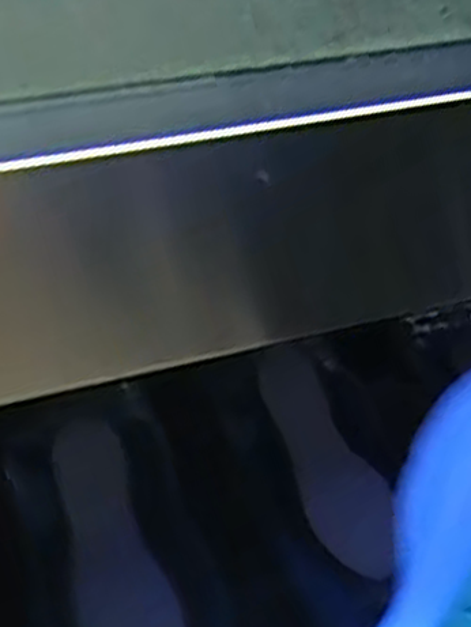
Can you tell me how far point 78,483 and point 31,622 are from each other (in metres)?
0.102

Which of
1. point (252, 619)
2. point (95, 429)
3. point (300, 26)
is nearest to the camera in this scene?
point (300, 26)

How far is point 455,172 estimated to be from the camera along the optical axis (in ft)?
2.659

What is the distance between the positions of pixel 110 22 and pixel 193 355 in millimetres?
433

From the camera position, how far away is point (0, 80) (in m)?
0.397

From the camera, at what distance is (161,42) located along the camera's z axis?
16.79 inches

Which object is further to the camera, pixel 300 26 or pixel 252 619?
pixel 252 619

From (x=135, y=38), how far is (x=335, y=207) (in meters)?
0.375

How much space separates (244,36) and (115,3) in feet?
0.216

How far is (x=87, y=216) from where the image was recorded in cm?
82.2

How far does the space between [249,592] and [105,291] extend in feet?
0.898

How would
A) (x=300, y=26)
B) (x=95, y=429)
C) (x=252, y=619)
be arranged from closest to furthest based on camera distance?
(x=300, y=26), (x=252, y=619), (x=95, y=429)

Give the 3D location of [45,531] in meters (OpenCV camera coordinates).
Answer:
(-0.143, 0.165, 0.777)

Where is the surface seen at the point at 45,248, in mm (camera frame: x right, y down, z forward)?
(-147, -49, 827)

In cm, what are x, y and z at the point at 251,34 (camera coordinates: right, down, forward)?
(0.7, -11.3, 43.1)

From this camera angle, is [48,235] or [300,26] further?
[48,235]

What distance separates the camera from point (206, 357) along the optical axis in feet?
2.786

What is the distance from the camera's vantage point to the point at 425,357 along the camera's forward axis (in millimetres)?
956

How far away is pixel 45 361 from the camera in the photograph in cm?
85.1

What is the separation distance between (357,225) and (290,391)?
0.142 metres

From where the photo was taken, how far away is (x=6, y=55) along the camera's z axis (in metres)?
0.417

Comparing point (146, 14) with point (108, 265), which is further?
point (108, 265)

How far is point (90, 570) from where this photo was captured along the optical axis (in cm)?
71.3
